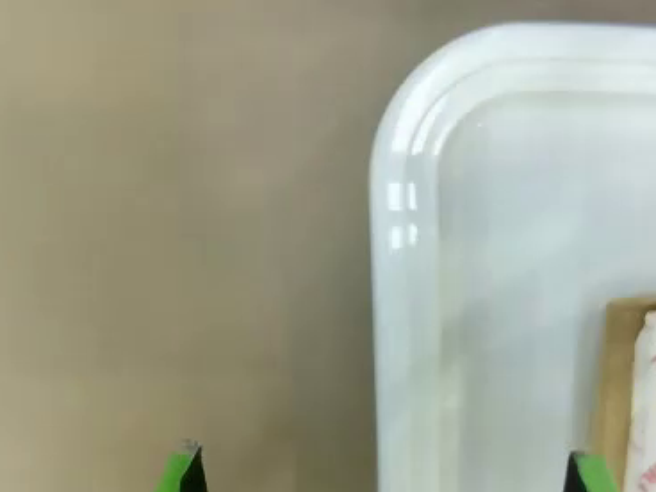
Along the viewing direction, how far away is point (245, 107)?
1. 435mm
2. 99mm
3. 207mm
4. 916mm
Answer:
3.
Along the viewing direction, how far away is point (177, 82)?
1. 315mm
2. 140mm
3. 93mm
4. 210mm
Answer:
4.
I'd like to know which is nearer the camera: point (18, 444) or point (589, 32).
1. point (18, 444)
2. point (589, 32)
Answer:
2.
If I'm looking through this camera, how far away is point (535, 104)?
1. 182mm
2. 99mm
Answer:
1.
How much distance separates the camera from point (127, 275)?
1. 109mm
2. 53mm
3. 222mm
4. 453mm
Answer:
3.
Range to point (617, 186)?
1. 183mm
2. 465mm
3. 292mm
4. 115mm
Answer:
1.
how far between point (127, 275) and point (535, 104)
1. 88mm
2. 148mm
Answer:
2.
